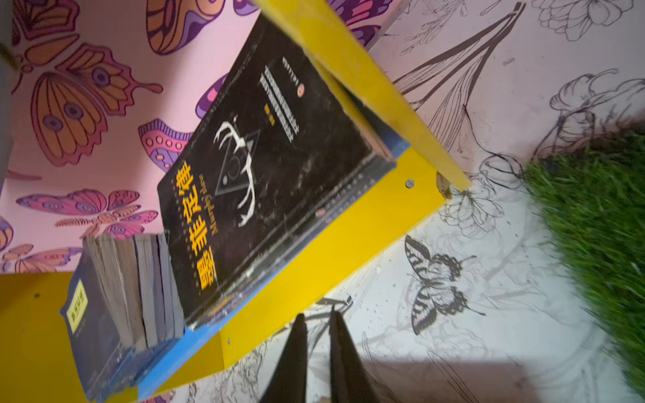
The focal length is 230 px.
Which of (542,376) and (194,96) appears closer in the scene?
(542,376)

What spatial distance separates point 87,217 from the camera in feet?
1.563

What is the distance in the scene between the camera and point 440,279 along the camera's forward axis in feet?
0.734

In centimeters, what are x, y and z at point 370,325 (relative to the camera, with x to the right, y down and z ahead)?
(6.2, 14.1, 26.4)

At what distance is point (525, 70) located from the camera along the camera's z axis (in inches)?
8.09

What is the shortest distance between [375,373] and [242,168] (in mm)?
249

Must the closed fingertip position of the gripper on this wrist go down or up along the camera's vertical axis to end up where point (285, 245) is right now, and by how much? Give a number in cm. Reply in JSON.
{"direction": "up", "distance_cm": 2.2}

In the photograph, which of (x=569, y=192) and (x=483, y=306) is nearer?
(x=569, y=192)

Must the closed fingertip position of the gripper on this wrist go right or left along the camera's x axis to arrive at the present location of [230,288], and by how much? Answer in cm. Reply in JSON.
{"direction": "left", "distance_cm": 6.0}

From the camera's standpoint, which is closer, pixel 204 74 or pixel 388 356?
pixel 388 356

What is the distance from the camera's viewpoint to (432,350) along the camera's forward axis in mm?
218

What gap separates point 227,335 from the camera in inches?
17.31

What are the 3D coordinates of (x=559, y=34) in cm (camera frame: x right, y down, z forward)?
(20.8, -12.9, 19.4)

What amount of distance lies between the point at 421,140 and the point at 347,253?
18.9cm

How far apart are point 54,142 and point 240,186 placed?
0.392 m

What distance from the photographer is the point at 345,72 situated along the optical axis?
0.082m

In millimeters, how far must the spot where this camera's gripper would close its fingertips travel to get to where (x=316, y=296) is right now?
232

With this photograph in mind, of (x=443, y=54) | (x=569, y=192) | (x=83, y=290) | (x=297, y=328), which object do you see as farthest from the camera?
(x=83, y=290)

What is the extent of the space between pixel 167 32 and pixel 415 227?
37.0 cm

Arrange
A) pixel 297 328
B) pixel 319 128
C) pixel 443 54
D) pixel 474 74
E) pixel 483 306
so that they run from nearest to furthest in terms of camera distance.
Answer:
pixel 297 328
pixel 319 128
pixel 483 306
pixel 474 74
pixel 443 54

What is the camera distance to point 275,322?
0.358 metres

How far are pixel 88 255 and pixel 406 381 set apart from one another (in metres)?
0.371

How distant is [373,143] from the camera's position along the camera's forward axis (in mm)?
107

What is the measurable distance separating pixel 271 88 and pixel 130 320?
26.6cm

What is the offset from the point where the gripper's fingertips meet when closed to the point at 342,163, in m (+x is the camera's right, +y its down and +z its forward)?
(0.013, -0.065, 0.016)

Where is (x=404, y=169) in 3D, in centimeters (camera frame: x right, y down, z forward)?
(9.9, -2.8, 25.4)

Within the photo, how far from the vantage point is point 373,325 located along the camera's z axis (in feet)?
0.855
